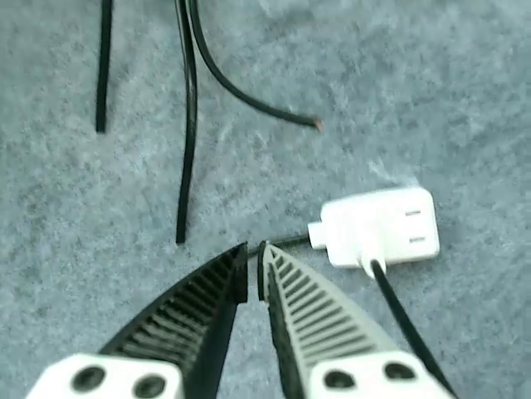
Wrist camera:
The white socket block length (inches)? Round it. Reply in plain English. That's around 2 inches.
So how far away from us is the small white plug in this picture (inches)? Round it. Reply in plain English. 7 inches from the camera.
